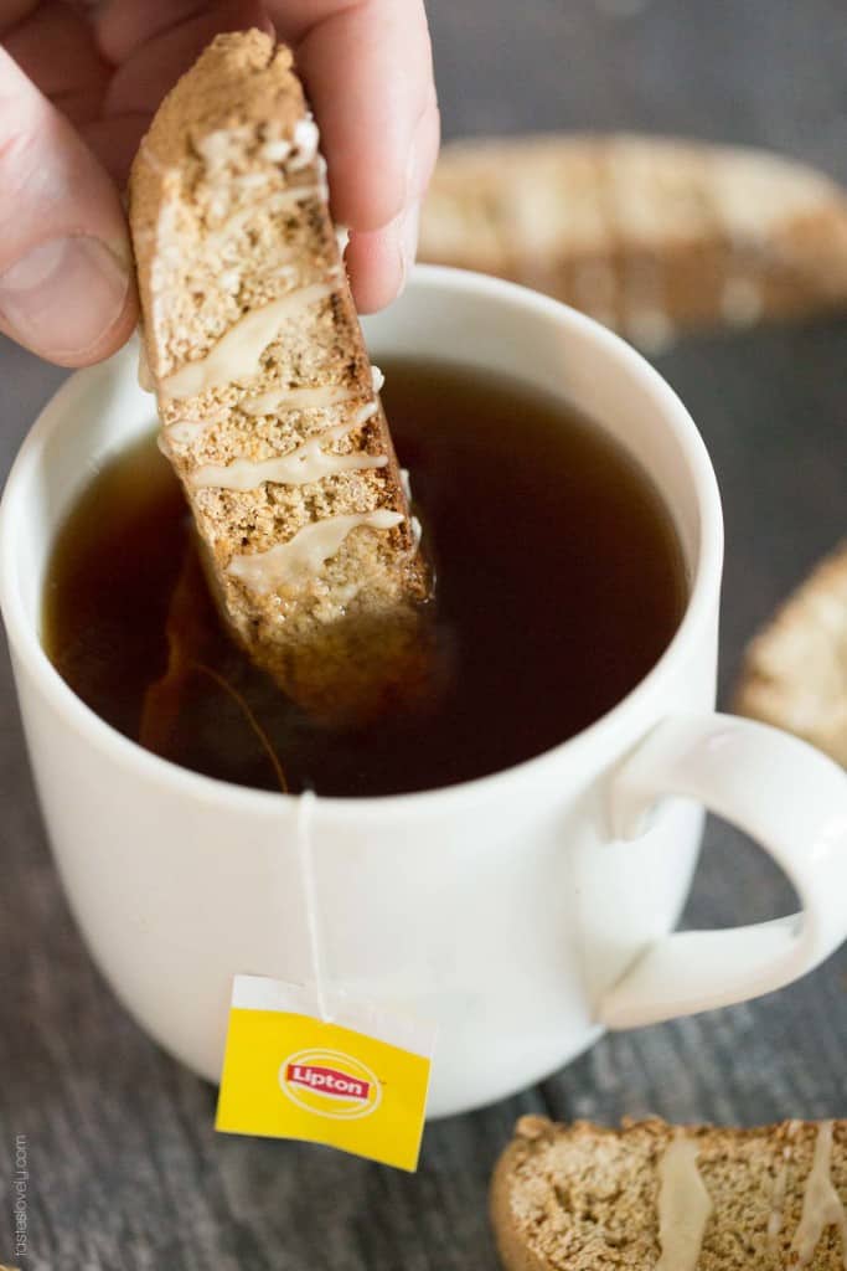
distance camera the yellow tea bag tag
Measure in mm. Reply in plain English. From the lens, the yellow tea bag tag is about 320 mm away.
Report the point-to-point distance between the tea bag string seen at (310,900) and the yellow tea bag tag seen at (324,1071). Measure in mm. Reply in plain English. The distance of the tea bag string seen at (310,900) from the yellow tea bag tag seen at (324,1071) is about 35 mm.
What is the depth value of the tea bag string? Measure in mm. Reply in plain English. Seen from the camera, the tea bag string lies at a depth of 297 mm.
